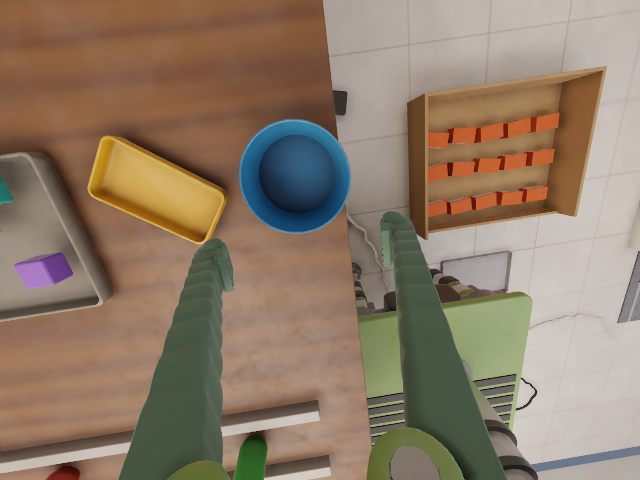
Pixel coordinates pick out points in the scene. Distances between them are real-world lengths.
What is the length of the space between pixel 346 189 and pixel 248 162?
0.095 metres

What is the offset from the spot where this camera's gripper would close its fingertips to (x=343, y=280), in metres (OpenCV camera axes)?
(0.046, 0.051, 0.100)

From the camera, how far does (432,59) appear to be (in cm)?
91.3

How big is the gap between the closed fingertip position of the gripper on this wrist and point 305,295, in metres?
0.126

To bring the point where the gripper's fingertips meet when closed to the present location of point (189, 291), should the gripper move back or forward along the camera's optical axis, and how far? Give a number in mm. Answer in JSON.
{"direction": "back", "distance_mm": 91}

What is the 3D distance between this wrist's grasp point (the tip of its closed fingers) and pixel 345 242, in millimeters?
95

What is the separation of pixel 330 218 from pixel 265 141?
0.099 meters

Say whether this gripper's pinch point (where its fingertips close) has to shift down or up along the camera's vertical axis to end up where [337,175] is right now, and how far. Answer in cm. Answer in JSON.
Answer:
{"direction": "up", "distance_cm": 7.5}

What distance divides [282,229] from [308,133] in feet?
0.334

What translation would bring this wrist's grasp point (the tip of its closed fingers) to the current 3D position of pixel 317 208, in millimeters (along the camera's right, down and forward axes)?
(11, -41, 55)

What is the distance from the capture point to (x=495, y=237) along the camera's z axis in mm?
1160

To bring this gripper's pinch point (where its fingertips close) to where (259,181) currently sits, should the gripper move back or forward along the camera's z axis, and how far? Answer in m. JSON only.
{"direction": "forward", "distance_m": 0.042}

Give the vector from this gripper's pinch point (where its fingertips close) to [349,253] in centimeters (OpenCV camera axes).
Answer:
(5.2, 1.3, 8.8)

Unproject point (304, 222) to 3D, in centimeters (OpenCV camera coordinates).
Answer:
(-1.6, -1.9, 25.8)

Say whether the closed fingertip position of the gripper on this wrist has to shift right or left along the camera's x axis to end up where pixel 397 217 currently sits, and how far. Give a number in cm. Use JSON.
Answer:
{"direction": "right", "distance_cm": 8.0}

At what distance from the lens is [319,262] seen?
322mm

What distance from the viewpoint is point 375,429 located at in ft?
2.528

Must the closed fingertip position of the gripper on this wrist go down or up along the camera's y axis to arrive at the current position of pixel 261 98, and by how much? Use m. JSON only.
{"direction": "up", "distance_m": 0.154}

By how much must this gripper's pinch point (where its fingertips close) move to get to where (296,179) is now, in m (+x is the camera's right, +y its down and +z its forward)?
(-0.013, -0.073, 0.045)

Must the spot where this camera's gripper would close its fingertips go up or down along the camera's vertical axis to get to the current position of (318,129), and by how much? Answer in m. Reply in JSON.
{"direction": "up", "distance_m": 0.101}
